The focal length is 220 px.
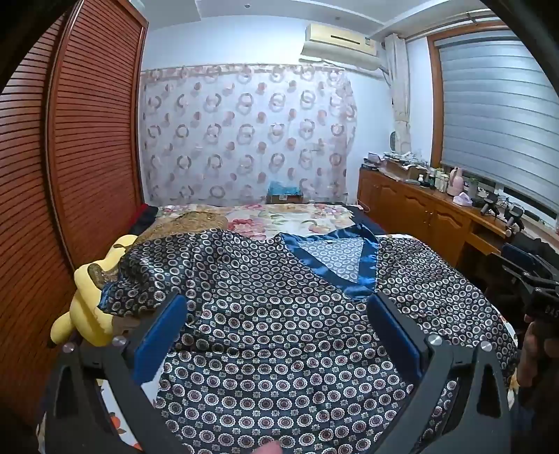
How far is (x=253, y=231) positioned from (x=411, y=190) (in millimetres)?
1326

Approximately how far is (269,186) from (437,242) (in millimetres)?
1674

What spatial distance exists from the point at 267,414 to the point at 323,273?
0.268m

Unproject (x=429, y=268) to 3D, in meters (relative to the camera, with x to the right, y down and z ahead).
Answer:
(0.339, 0.082, 0.386)

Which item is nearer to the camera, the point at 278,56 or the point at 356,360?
the point at 356,360

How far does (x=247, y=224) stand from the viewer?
4.226 ft

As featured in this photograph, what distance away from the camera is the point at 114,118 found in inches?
29.46

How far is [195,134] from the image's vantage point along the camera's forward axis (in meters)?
1.865

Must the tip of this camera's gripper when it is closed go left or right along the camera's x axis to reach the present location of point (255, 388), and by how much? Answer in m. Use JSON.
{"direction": "left", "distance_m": 0.023}

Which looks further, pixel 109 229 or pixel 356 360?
pixel 109 229

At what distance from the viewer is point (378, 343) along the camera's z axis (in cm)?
23.8

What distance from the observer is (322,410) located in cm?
16.2

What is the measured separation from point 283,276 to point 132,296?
0.812ft

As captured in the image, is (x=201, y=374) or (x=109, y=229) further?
(x=109, y=229)

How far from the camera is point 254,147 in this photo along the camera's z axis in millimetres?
2038

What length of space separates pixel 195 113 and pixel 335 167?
157.8cm

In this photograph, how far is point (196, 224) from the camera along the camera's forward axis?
0.440 m

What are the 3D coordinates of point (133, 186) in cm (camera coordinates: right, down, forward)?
(-86.6, -27.5, 106.7)

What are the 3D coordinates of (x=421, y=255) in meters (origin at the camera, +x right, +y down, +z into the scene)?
(0.351, 0.057, 0.434)

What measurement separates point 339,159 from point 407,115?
0.954m

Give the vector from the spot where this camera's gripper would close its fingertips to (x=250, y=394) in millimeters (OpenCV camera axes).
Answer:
(-28, 140, 50)

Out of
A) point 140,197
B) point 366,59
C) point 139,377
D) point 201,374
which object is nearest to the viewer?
point 139,377

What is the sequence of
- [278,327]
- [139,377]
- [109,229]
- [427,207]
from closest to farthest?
[139,377], [278,327], [109,229], [427,207]

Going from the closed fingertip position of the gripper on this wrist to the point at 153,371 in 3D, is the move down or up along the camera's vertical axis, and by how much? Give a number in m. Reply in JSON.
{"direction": "down", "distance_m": 0.022}

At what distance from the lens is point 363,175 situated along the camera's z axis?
2.236 metres

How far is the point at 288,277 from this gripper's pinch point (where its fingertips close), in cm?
24.5

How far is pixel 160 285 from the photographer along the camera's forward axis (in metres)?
0.228
